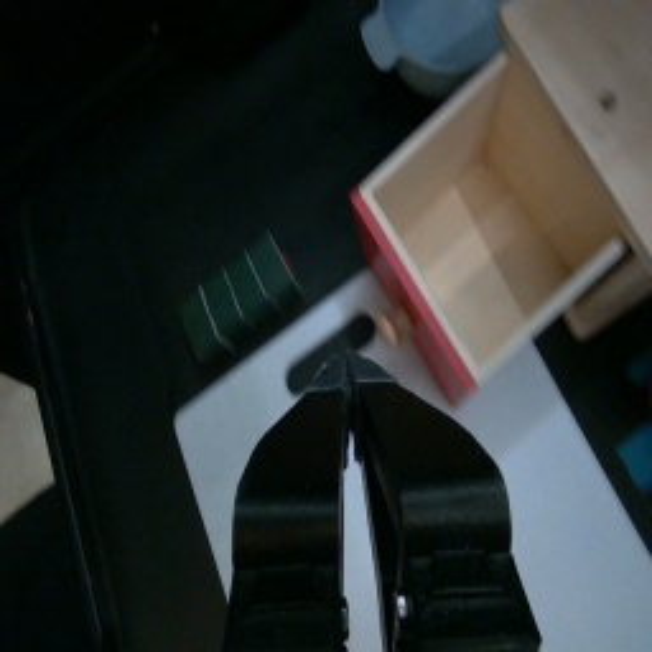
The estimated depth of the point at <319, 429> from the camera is 9.3cm.
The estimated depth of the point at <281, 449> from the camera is 8.5cm.
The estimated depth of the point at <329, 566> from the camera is 7.1cm.
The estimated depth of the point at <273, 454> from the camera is 8.3cm.
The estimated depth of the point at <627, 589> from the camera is 25.4cm.
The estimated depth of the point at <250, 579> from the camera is 7.1cm.
